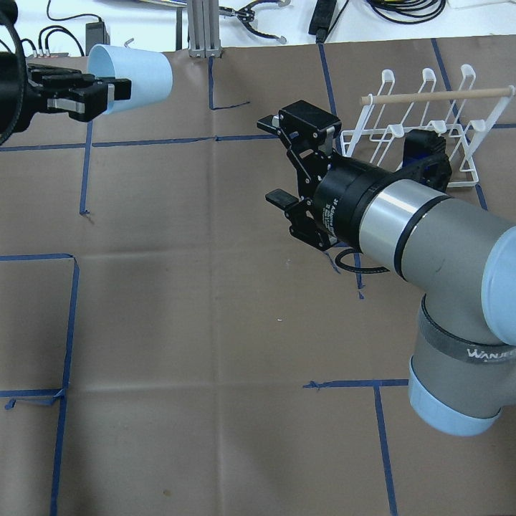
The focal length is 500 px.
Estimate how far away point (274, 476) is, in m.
0.725
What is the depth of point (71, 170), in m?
0.974
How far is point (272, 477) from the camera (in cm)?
72.3
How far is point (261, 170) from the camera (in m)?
0.945
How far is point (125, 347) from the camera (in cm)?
82.5
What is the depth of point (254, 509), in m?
0.713
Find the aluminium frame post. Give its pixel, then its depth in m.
(203, 31), 1.006 m
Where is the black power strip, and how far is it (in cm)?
(322, 14), 119.5 cm
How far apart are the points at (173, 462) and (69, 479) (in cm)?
15.7
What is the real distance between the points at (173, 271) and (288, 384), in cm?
27.0
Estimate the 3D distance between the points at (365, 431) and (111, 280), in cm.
47.4
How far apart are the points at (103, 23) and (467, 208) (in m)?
1.113
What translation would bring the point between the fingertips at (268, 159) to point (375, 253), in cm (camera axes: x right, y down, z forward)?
6.9, 10.8, -15.2
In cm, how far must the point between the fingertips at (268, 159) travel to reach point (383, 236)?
20.5
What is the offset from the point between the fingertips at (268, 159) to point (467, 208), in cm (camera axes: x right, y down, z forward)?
12.1, 7.5, -19.7
